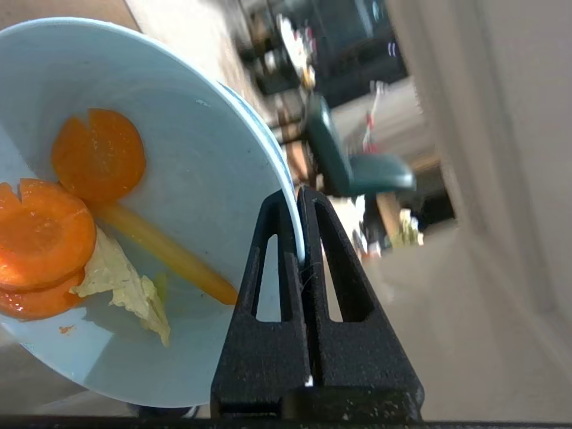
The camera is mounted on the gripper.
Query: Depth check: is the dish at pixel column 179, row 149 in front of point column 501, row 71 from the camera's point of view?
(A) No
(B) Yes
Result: (B)
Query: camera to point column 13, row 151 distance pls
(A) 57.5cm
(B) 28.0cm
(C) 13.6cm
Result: (C)
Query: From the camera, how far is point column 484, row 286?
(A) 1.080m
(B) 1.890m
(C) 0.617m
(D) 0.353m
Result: (C)
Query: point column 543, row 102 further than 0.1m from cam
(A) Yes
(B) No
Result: (A)
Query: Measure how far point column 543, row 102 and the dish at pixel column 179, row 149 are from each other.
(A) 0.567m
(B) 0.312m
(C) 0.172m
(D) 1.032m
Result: (B)
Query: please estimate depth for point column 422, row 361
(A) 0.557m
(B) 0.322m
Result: (A)
